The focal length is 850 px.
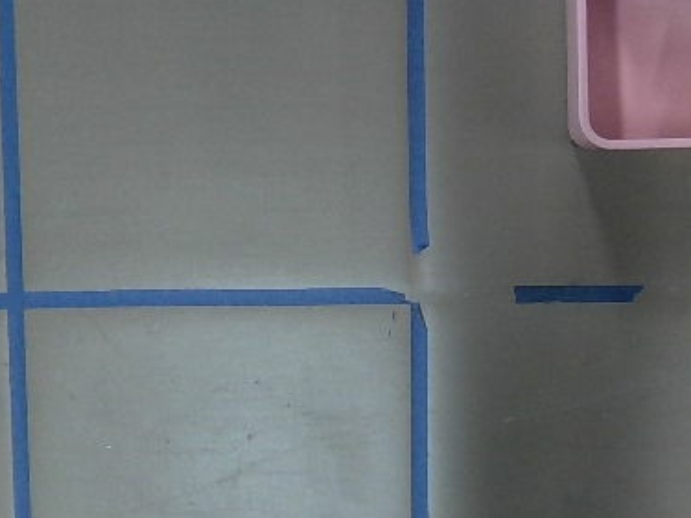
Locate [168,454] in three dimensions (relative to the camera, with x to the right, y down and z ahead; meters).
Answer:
(-0.105, 0.117, 0.522)

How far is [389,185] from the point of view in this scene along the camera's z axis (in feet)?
1.634

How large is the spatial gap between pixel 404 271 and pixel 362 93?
107 millimetres

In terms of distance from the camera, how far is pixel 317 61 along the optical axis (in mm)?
500

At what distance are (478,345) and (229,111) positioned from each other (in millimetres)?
200

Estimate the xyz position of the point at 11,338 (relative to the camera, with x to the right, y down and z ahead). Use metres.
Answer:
(-0.198, 0.047, 0.530)

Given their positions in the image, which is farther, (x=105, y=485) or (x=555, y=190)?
(x=105, y=485)

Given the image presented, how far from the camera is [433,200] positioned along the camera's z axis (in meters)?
0.495

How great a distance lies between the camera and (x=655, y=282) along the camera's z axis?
48.1 cm

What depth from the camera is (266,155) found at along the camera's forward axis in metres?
0.506

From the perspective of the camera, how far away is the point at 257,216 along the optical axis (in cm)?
50.9

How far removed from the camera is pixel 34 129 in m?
0.523

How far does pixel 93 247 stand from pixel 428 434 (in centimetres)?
22.7

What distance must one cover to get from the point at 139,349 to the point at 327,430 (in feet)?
0.399

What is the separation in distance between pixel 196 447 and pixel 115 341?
0.259ft

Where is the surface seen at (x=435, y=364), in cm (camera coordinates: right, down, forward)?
(5.3, 6.2, 49.9)

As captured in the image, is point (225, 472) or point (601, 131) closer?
point (601, 131)

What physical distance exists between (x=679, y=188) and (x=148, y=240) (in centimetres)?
31.1

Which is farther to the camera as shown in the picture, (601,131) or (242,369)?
(242,369)

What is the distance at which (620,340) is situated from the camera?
485 millimetres

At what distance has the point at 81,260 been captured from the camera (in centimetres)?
52.3
